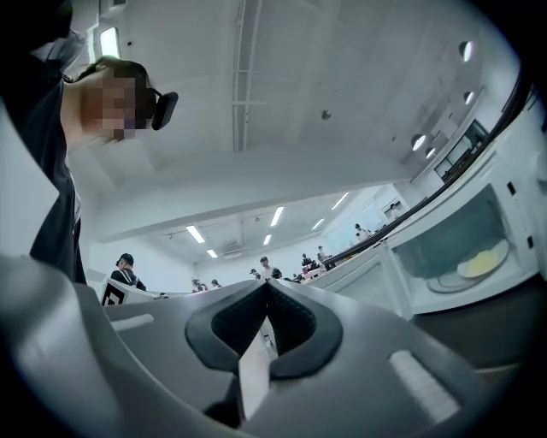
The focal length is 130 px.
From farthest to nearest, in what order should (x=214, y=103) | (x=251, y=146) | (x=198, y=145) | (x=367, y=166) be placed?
(x=367, y=166) > (x=251, y=146) > (x=198, y=145) > (x=214, y=103)

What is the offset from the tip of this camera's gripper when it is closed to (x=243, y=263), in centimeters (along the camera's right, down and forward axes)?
(-118.0, 204.0, 540.3)

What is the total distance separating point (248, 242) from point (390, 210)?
20.096 ft

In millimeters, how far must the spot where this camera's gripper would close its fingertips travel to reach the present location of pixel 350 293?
234

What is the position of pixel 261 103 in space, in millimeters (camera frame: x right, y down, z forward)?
(-114, -1647, 1532)

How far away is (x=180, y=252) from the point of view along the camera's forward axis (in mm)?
4422

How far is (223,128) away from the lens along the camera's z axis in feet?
6.361

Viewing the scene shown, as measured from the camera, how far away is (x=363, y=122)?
8.449ft

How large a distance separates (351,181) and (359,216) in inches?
116.83

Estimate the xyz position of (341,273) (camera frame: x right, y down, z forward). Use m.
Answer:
(0.147, 0.116, 0.234)

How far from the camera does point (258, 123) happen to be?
219.8 cm

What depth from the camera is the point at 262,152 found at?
251.3 cm

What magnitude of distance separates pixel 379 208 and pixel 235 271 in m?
6.527

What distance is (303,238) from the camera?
622.3 cm

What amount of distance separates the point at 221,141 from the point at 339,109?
2.706 meters

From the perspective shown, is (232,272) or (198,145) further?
(232,272)

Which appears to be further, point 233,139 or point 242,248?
point 242,248

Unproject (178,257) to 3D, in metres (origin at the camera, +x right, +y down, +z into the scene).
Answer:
(-3.472, 1.524, 4.198)

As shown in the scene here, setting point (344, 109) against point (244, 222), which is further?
point (244, 222)

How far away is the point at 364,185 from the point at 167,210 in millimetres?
4188

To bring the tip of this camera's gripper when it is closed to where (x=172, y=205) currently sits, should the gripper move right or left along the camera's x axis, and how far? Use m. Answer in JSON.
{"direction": "left", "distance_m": 1.495}

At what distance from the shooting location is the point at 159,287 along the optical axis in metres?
2.692

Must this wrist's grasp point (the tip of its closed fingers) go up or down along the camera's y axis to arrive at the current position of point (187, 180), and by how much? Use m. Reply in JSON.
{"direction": "up", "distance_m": 0.683}

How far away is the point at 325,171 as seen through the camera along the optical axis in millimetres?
2602

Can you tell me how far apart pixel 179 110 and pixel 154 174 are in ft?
4.049

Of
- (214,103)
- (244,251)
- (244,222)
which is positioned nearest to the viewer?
(214,103)

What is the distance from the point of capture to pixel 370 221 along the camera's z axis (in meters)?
4.417
